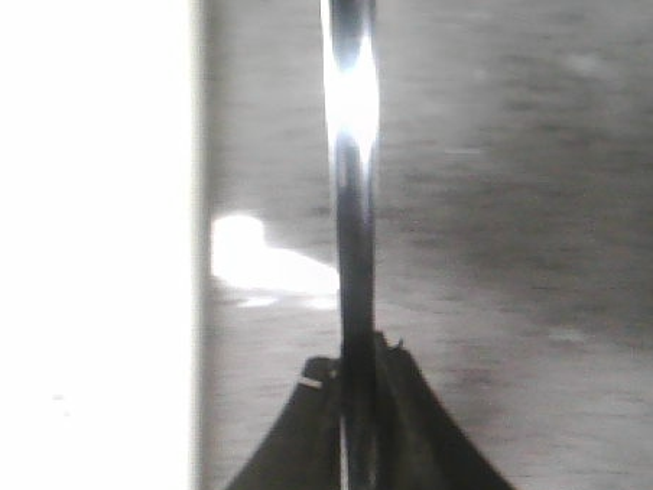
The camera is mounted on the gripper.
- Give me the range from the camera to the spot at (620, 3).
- It's about 0.166 metres away.
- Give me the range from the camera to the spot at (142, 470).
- It's about 0.207 metres away.
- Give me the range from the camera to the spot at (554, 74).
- It's about 0.171 metres away.
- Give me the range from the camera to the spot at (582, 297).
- It's about 0.182 metres away.
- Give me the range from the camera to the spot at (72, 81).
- It's about 0.186 metres away.
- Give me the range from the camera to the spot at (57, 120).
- It's about 0.189 metres away.
